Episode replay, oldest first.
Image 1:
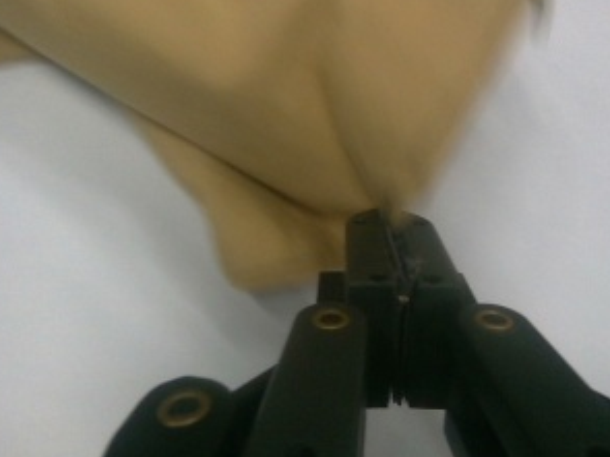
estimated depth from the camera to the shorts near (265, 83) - 10.5 cm
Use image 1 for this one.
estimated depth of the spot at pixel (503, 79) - 18.5 cm
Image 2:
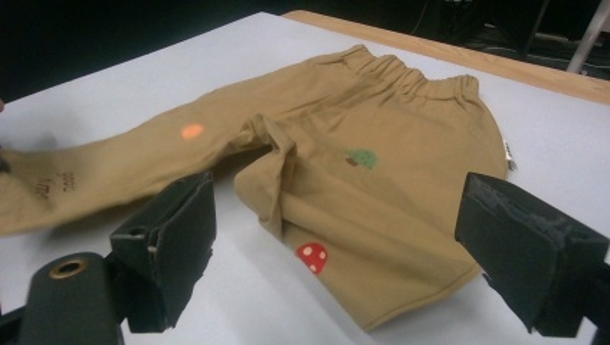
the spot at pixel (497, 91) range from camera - 35.0 cm
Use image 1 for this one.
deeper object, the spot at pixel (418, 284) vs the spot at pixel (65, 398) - the spot at pixel (65, 398)
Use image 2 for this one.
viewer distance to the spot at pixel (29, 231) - 23.6 cm
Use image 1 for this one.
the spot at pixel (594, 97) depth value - 19.0 cm
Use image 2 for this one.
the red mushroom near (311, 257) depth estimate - 19.5 cm
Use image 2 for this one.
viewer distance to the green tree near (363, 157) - 27.6 cm
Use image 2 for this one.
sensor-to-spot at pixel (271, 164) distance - 19.1 cm
